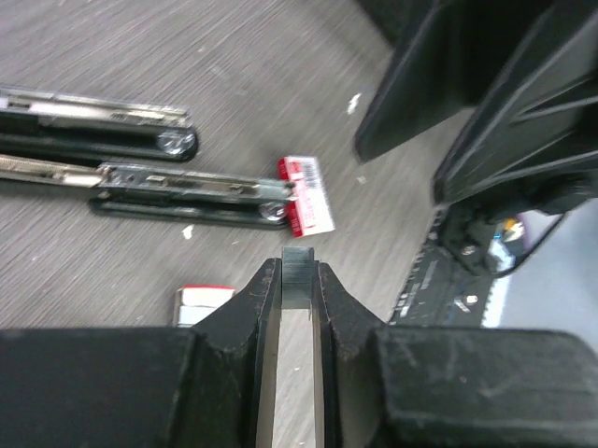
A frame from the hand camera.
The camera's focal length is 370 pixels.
<question>What is the depth value of pixel (408, 411)?</question>
<answer>Measured from the camera, pixel (408, 411) is 3.1 centimeters away.</answer>
<question>Is pixel (93, 62) located more distant from the camera compared to pixel (341, 42)?</question>
<answer>No</answer>
<question>I need to know: is pixel (223, 170) over 54 centimeters from the camera?</question>
<answer>No</answer>
<question>Which of these is closer to the viewer: pixel (264, 394) or pixel (537, 301)?</question>
<answer>In the depth comparison of pixel (264, 394) and pixel (537, 301), the closer one is pixel (264, 394).</answer>
<question>Depth of pixel (155, 230) from the viewer?</question>
<answer>Pixel (155, 230) has a depth from the camera of 26.6 centimeters.</answer>
<question>What is the true 3D distance from pixel (408, 411) to pixel (93, 62)?</question>
<answer>Measured in 3D, the distance from pixel (408, 411) to pixel (93, 62) is 33.1 centimeters.</answer>
